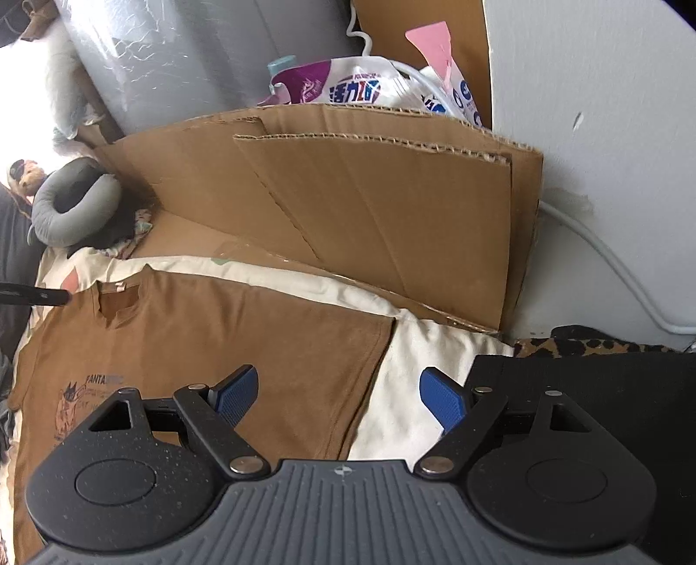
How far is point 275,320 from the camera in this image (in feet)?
1.188

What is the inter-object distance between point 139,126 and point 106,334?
38.9 centimetres

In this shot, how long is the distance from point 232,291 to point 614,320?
1.398ft

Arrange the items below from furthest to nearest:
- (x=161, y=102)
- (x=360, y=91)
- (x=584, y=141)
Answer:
(x=161, y=102) > (x=360, y=91) > (x=584, y=141)

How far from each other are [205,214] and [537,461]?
0.580 metres

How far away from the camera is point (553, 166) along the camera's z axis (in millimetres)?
159

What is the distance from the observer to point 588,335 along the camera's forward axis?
0.692ft

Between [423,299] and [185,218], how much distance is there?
1.763 feet

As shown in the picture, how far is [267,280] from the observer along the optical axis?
16.07 inches

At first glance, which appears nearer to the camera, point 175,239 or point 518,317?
point 518,317

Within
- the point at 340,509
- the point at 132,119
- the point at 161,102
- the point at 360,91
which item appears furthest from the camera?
the point at 132,119

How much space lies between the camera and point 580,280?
0.658ft

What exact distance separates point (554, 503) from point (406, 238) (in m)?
0.215

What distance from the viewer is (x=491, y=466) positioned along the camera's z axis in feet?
0.173

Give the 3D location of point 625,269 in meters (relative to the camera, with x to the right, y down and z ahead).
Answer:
(0.202, -0.019, 0.170)

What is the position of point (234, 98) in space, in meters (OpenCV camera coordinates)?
(-0.152, -0.261, 0.348)

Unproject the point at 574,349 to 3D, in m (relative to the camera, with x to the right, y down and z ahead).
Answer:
(0.171, 0.041, 0.198)

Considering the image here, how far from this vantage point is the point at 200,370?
35.1 centimetres

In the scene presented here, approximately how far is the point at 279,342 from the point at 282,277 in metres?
0.094

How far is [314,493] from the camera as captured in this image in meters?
0.049

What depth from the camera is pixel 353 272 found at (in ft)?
1.176

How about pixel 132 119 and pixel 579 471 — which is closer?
pixel 579 471
